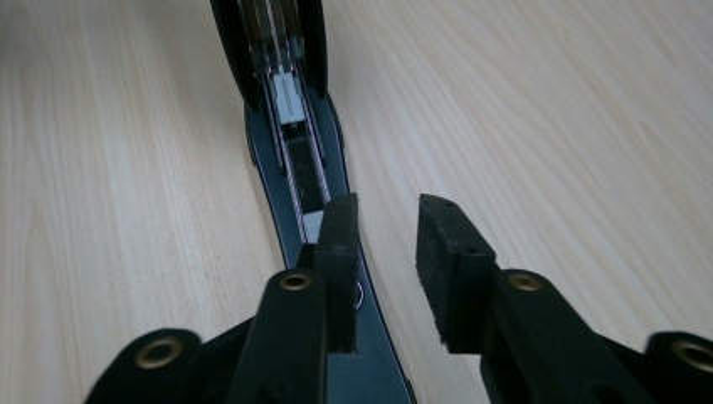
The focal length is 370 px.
depth check: the point at (305,297) beyond the point at (111,243)?
no
The point at (142,113) and the metal staple channel @ (290,108): distance (centimetres)?
10.8 centimetres
distance the point at (680,58) and the point at (305,297)
[centimetres]
32.9 centimetres
